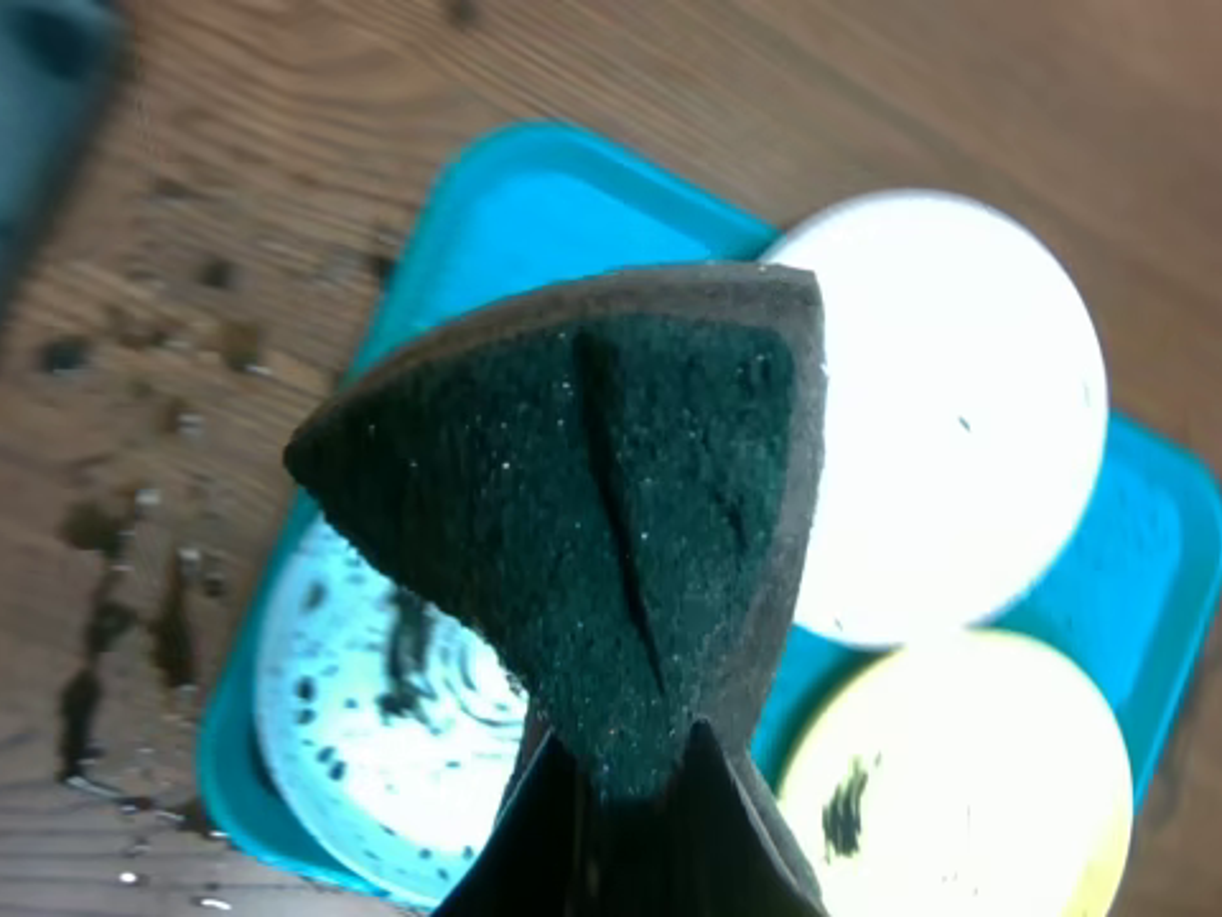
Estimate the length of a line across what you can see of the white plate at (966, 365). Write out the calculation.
Physical size ≈ 18.4 cm
Opposite edges: (923, 191), (963, 624)
Apparent size = √((963 - 923)² + (624 - 191)²) = 435 px
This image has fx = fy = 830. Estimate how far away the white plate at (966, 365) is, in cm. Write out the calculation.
Distance = focal length × physical size / apparent size = 830 × 18.4 / 435 = 35.1 cm
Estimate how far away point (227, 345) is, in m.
0.307
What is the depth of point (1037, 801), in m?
0.399
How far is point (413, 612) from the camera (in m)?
0.323
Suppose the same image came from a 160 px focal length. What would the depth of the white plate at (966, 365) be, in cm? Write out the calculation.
Distance = focal length × physical size / apparent size = 160 × 18.4 / 435 = 6.8 cm
